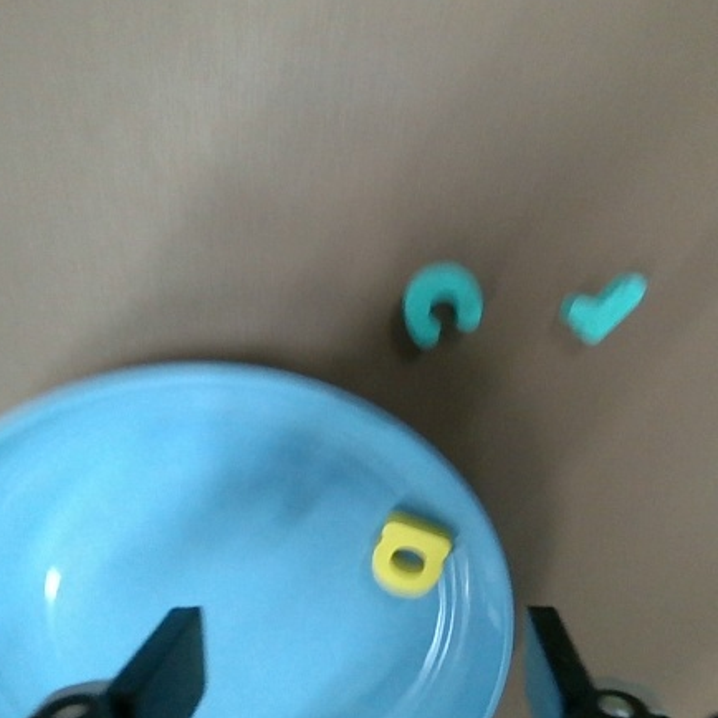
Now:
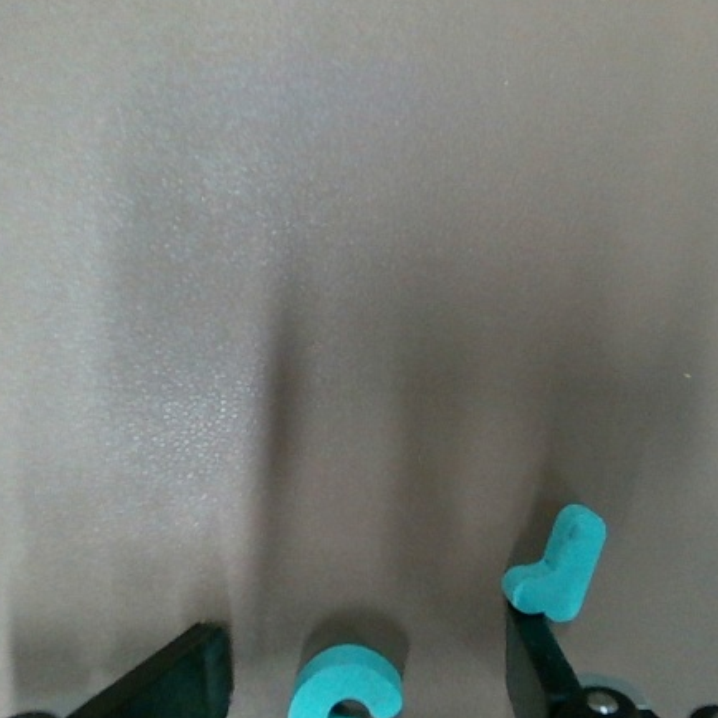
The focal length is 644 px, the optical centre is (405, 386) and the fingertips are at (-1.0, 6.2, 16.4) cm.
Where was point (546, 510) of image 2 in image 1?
[612, 268]
